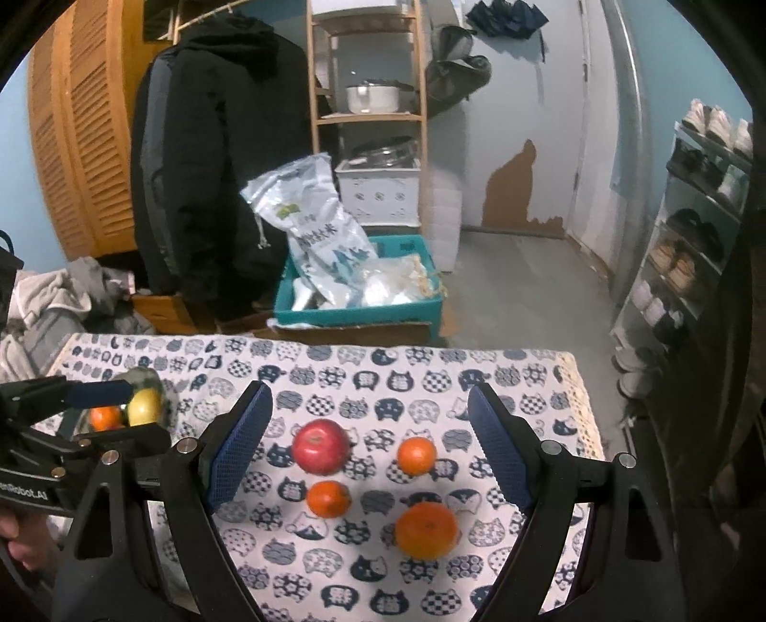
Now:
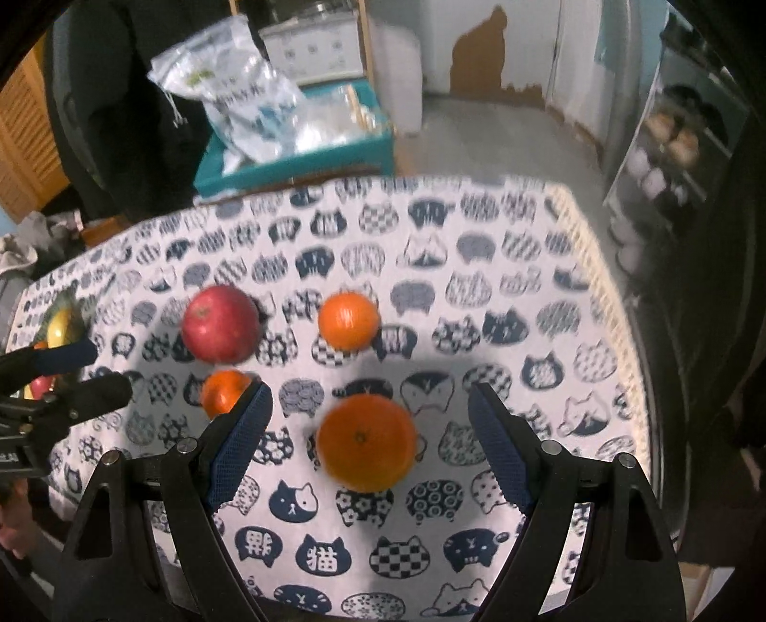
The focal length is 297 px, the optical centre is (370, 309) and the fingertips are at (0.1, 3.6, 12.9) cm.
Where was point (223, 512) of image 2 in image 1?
[311, 575]
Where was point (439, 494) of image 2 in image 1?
[467, 563]
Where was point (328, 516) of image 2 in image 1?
[393, 577]
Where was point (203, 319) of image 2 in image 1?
[315, 444]
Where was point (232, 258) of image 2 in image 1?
[322, 394]
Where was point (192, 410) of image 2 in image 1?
[286, 503]
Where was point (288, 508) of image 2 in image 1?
[365, 572]
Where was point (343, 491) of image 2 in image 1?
[405, 561]
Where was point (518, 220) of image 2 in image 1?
[533, 384]
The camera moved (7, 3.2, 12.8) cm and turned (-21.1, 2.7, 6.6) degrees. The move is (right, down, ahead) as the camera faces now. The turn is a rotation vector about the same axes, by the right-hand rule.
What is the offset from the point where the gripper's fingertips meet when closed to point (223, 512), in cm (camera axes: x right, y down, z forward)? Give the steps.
Same point in image 1: (311, 575)
Lens distortion: too large to triangulate
Depth ≈ 17.5 cm
Right of the camera ≈ -11.8 cm
Down from the camera ≈ 16.3 cm
From the fingertips = (right, down, depth) - fingertips = (-11.8, 16.3, 17.5) - (0.1, 3.6, 12.9) = (-11.9, 12.7, 4.6) cm
Between the fingers? no
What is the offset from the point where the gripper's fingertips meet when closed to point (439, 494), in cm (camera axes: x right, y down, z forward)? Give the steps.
Same point in image 1: (467, 563)
Lens distortion: too large to triangulate
Depth ≈ 18.2 cm
Right of the camera ≈ 5.0 cm
Down from the camera ≈ 13.5 cm
From the fingertips = (right, down, depth) - fingertips = (5.0, 13.5, 18.2) - (0.1, 3.6, 12.9) = (4.9, 9.9, 5.3) cm
Between the fingers? no
